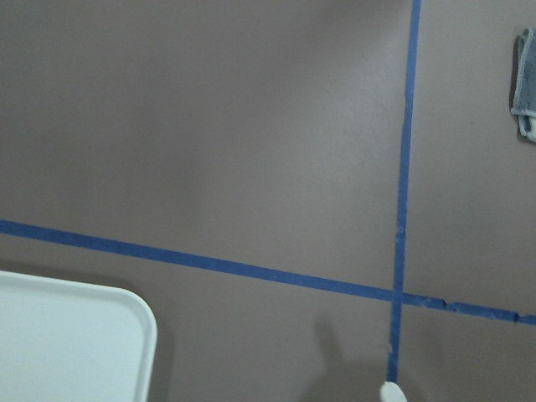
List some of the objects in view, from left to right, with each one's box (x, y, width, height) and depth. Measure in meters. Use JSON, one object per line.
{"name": "white tray", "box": [0, 271, 157, 131], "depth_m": 0.286}
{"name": "gray cloth", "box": [511, 28, 25, 114], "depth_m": 0.412}

